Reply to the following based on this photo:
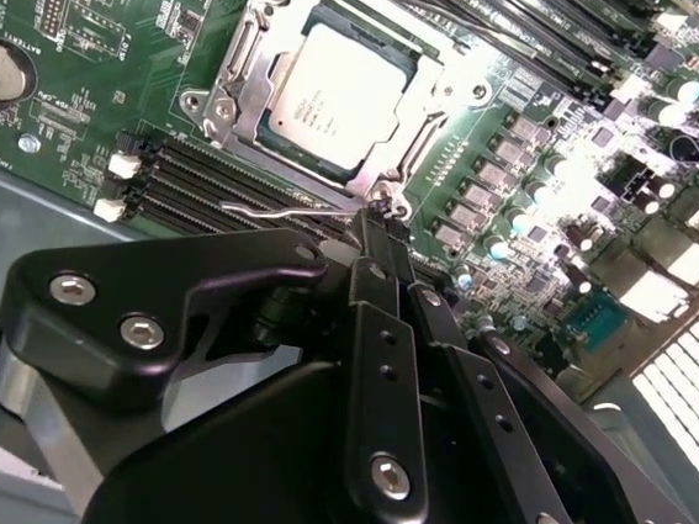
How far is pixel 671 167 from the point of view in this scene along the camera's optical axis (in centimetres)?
20.1

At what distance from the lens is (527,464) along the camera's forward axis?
79 millimetres

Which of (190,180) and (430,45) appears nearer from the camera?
(430,45)

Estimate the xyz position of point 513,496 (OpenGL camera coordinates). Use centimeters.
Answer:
(2.4, -3.4, -7.0)

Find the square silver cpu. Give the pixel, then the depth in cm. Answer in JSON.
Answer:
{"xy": [337, 89], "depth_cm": 17.7}

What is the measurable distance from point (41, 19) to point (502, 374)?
0.630 feet

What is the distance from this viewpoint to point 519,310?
0.774 feet

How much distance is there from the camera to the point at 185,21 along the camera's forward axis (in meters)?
0.171

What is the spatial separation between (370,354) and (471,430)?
21mm

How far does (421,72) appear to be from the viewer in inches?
6.88

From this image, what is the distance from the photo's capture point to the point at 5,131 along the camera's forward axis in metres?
0.188

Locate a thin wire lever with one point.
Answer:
[274,213]

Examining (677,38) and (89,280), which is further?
(677,38)

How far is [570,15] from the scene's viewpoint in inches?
6.71

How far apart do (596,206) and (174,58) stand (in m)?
0.179

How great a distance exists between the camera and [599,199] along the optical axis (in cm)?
20.8

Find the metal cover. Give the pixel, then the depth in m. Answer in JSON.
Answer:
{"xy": [437, 100], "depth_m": 0.182}

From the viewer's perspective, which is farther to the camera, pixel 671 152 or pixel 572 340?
pixel 572 340

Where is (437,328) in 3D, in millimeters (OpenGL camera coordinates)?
(20, -16, -115)

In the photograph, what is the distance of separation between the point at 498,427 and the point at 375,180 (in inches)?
5.09
